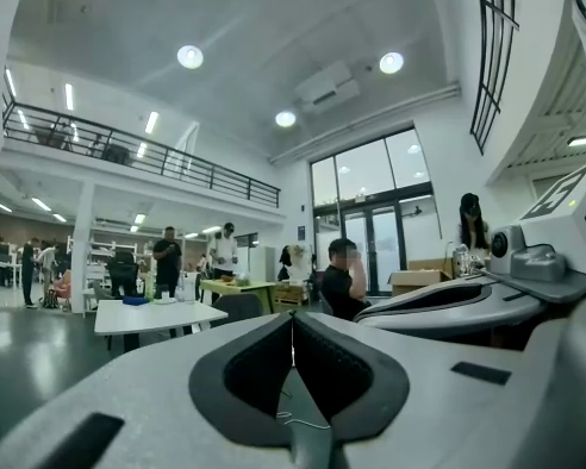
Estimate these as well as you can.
Of pixel (285,132) and the table @ (156,312), the one nearer the lens is the table @ (156,312).
Of the two, pixel (249,173) and pixel (400,150), the one nearest the camera is pixel (400,150).
Relative to the camera, pixel (272,224) sits at a depth of 6.2 meters.
In this image, the depth of pixel (155,200) is roughly 3.5 meters.
From where the picture was taken, pixel (169,116) is about 4.2 meters away.
Pixel (384,76) is at a depth of 3.3 meters.
